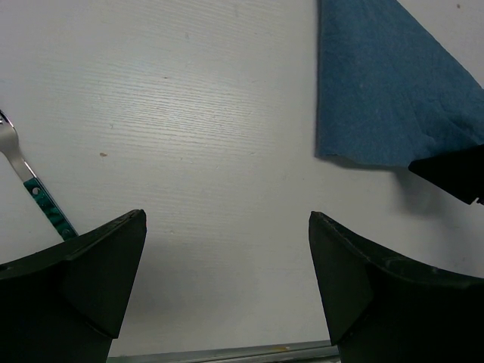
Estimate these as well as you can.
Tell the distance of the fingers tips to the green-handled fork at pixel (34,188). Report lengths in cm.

22.1 centimeters

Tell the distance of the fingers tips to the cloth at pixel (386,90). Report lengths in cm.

34.4 centimeters

